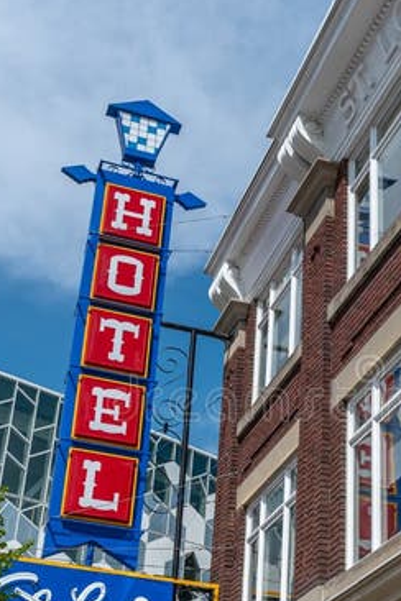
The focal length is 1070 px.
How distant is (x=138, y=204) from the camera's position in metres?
19.9

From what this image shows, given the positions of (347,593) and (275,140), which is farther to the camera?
(275,140)

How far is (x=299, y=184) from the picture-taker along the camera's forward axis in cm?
1636

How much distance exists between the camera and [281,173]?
16.8 metres

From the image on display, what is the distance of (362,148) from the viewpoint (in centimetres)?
1494

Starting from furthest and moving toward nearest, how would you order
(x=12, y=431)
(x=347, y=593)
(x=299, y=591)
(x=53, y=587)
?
1. (x=12, y=431)
2. (x=53, y=587)
3. (x=299, y=591)
4. (x=347, y=593)

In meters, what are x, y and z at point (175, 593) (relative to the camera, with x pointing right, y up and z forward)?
(-0.42, -4.72, 17.07)

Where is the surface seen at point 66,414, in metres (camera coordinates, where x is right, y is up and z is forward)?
(-2.16, -1.86, 17.53)

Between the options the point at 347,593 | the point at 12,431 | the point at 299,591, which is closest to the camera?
the point at 347,593

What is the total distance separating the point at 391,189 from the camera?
540 inches

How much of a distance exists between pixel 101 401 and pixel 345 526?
625 centimetres

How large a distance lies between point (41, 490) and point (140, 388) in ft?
152

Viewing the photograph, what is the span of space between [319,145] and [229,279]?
14.1 feet

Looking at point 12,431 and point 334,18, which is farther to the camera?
point 12,431

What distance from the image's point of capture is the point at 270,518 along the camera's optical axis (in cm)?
1597

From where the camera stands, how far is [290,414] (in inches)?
615

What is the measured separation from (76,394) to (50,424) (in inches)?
1872

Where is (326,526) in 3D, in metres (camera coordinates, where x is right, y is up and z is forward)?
(1.54, -2.77, 12.95)

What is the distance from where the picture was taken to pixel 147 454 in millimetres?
18413

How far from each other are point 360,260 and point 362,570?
437 centimetres

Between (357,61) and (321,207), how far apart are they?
2137mm

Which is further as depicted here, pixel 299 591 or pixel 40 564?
pixel 40 564

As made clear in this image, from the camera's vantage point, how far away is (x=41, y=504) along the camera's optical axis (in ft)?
196
